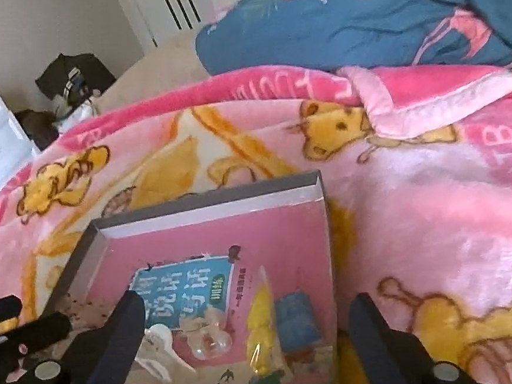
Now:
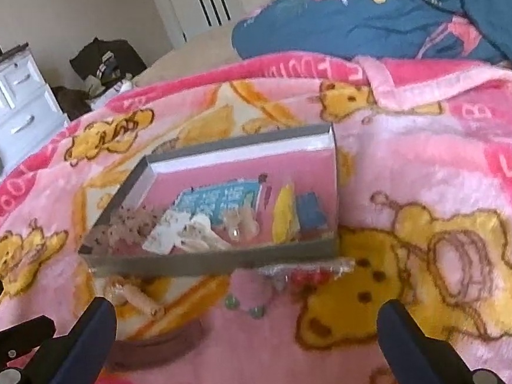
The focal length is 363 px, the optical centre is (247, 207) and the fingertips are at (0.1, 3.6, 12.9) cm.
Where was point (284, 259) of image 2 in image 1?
out of view
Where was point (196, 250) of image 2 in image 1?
[154, 380]
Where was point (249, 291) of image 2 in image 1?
out of view
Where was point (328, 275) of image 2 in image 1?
out of view
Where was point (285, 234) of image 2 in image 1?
[265, 365]
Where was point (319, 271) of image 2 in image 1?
out of view
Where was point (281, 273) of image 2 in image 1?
out of view
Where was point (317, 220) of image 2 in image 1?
[307, 338]
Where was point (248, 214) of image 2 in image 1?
[215, 323]
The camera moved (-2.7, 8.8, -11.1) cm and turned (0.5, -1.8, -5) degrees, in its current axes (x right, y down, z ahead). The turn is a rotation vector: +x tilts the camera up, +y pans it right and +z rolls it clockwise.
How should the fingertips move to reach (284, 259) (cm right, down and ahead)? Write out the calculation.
In image 1: out of view, so can't triangulate
Estimated depth ~ 33.5 cm
Right of the camera = (x - centre x) * depth / focal length = (284 - 247) * 33.5 / 363 = 3.4 cm
Down from the camera = (y - centre y) * depth / focal length = (259 - 207) * 33.5 / 363 = 4.8 cm
Offset = (right, down, depth) - fingertips = (3.4, 4.8, 33.5) - (0.1, 3.6, 12.9) = (3.3, 1.2, 20.6) cm
Is that point where the fingertips would close? no
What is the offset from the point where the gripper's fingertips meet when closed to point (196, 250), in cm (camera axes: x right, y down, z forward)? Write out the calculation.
In image 1: (154, 380)
Lens distortion: too large to triangulate
Estimated depth ~ 38.6 cm
Right of the camera = (x - centre x) * depth / focal length = (196 - 247) * 38.6 / 363 = -5.4 cm
Down from the camera = (y - centre y) * depth / focal length = (250 - 207) * 38.6 / 363 = 4.6 cm
Offset = (right, down, depth) - fingertips = (-5.4, 4.6, 38.6) - (0.1, 3.6, 12.9) = (-5.5, 1.0, 25.7) cm
Is that point where the fingertips would close? no
